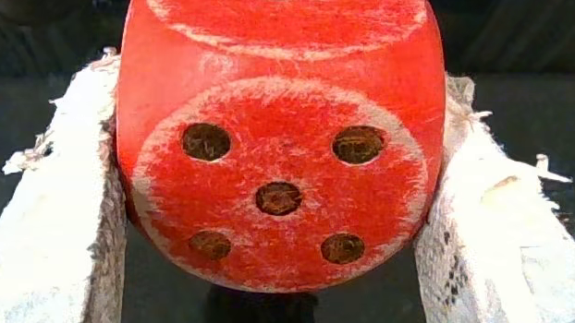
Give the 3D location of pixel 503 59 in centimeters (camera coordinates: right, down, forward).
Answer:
(10.5, -5.1, 30.4)

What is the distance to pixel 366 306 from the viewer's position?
259 millimetres

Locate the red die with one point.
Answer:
(281,119)

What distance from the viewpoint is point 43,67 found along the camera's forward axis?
288 millimetres

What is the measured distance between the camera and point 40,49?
0.291 metres

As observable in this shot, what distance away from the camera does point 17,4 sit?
29.9 centimetres

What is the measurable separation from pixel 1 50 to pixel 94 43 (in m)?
0.049

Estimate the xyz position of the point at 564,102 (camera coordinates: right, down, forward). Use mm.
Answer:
(130, -29, 298)

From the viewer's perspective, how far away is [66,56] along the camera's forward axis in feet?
0.953

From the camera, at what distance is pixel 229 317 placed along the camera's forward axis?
0.835 feet

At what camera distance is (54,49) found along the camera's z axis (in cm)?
29.2

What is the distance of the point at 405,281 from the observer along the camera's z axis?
263 millimetres
